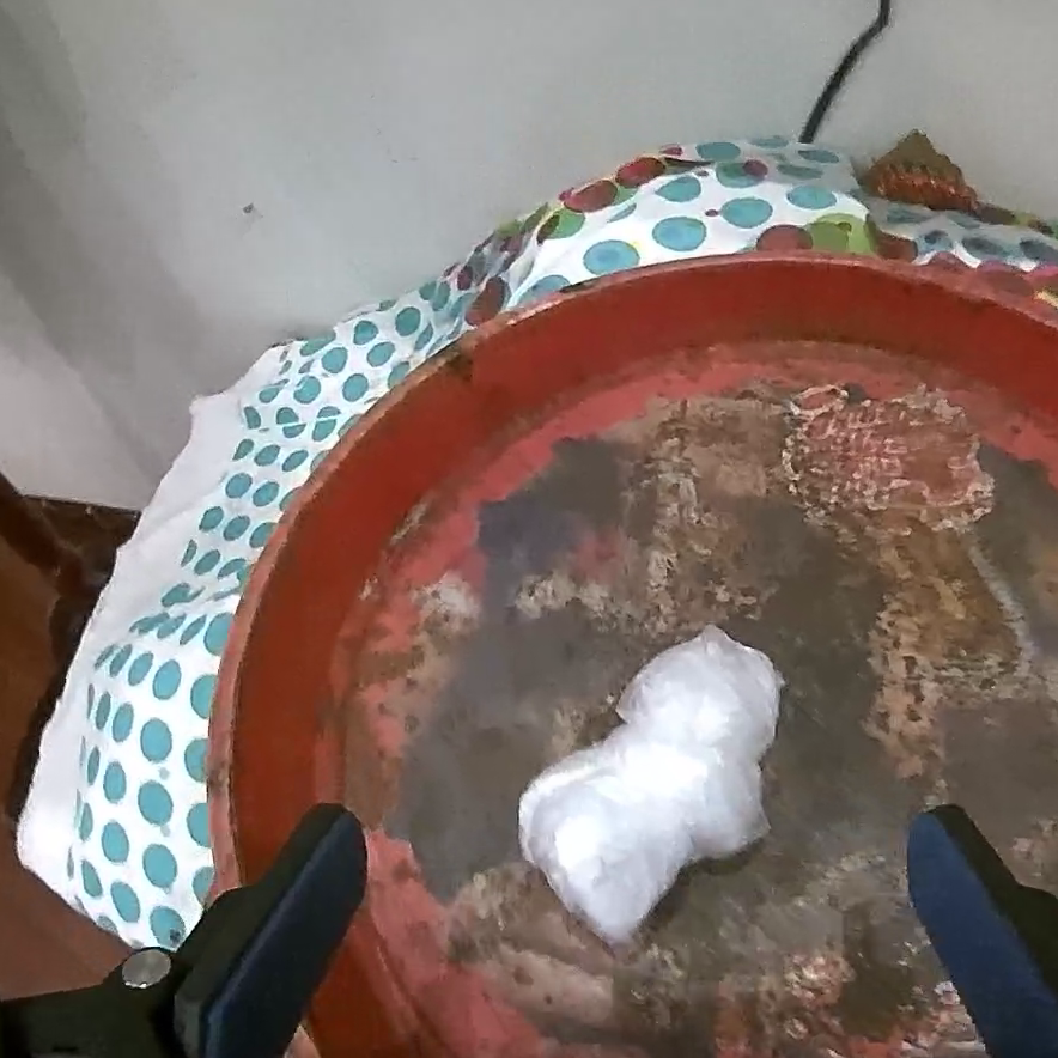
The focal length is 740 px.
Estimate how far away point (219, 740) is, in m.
0.171
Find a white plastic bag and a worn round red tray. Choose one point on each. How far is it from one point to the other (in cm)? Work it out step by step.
White plastic bag: pixel (669, 789), depth ≈ 15.5 cm
Worn round red tray: pixel (1014, 589), depth ≈ 21.3 cm
Offset in the image plane ≈ 12.1 cm
Depth offset = 21.3 − 15.5 = 5.8 cm
Total distance = √(offset in the image plane² + depth offset²) = √(12.1² + 5.8²) = 13.4 cm
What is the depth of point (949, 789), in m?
0.182
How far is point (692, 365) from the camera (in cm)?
28.2
